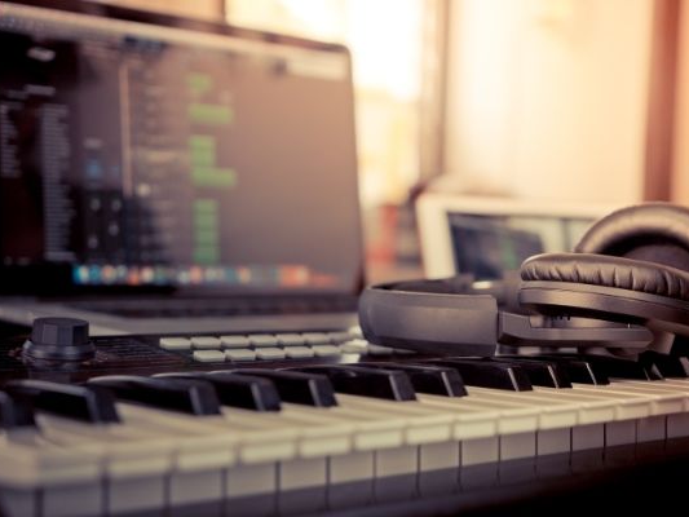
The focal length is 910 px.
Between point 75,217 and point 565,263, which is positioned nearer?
point 565,263

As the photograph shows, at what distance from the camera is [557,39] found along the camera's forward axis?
1.82 m

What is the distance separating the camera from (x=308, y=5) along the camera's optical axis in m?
1.86

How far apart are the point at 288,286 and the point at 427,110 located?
1.11m

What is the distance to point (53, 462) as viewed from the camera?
0.34m

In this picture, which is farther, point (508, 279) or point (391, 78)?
point (391, 78)

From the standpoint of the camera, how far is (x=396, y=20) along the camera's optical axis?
6.61ft

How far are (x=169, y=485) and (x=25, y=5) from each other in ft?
2.24

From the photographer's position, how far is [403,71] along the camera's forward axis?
203cm

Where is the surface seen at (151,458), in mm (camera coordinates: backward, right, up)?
(-364, -77, -79)

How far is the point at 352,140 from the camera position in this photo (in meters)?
1.13

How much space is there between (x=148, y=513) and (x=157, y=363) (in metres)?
0.23

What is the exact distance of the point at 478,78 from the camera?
203 centimetres

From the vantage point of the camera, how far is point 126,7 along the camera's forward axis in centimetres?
100

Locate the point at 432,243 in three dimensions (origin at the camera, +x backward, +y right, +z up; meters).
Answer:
(-1.30, 0.13, 0.02)

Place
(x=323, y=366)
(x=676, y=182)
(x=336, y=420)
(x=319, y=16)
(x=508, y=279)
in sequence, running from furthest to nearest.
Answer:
(x=319, y=16) > (x=676, y=182) > (x=508, y=279) > (x=323, y=366) > (x=336, y=420)

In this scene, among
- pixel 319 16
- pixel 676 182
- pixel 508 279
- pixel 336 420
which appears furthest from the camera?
pixel 319 16

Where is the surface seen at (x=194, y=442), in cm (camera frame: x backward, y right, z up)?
(-38, -6, -8)

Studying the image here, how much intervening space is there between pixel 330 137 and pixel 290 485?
734 millimetres

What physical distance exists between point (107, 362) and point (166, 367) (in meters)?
0.04

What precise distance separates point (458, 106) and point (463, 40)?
0.15m

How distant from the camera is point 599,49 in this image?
1694 mm

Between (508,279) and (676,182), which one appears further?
(676,182)
